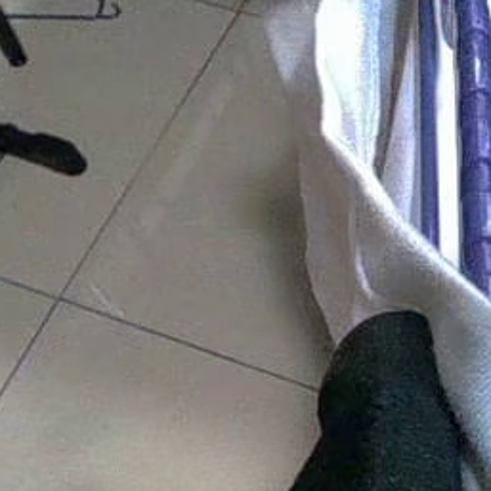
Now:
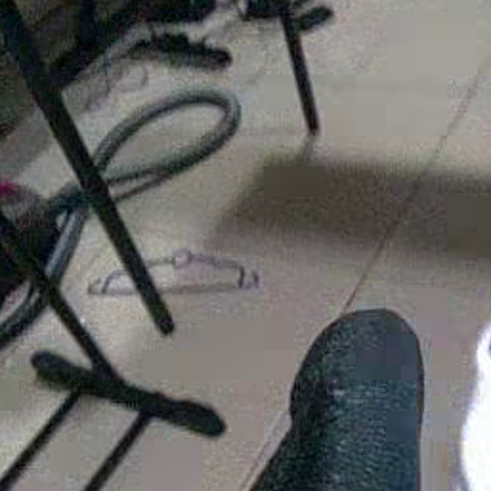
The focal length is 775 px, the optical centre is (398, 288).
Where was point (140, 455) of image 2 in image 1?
out of view
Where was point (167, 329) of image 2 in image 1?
[17, 59]
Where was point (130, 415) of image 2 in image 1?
out of view
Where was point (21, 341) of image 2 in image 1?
out of view
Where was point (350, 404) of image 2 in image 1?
on the gripper
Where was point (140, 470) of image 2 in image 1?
out of view
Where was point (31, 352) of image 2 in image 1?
out of view
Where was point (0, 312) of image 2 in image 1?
out of view
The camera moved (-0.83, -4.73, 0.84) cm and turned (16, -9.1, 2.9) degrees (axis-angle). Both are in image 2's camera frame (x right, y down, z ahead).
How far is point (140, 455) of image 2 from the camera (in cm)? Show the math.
Same point in image 1: out of view, so can't triangulate
Depth ~ 111.3 cm
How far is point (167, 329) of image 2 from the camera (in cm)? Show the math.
Same point in image 1: (17, 59)
Lens distortion: too large to triangulate
Depth ~ 126.1 cm
